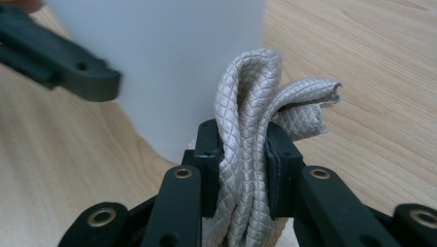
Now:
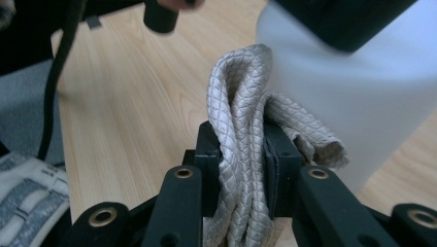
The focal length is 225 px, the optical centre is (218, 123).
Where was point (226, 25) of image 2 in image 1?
out of view
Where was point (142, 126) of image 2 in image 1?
[22, 101]
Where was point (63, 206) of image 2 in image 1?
out of view
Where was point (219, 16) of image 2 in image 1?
out of view
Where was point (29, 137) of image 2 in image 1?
out of view
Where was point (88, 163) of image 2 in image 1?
out of view
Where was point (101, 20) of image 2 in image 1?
out of view
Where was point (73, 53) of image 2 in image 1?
out of view
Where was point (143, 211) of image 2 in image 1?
on the gripper
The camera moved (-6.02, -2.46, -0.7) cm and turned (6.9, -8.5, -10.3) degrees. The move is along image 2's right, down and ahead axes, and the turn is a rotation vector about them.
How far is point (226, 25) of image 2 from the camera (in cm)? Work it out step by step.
In image 1: out of view, so can't triangulate
Depth ≈ 34.2 cm
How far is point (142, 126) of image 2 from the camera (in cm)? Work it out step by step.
In image 1: (22, 101)
Lens distortion: small
With the camera's turn undone = (22, 101) rotated by (-6.9, 8.5, 10.3) degrees = (80, 101)
Shift in x = 80 − 142 = -62 px
Pixels from centre = 80 − 218 = -138 px
Depth = (focal length × move right − pixels from centre × move ahead) / shift = (225 × (-6.02) − (-138) × (-0.7)) / (-62) = (-1354.5 − 96.6) / (-62) = -1451.1 / (-62) = 23.4 cm
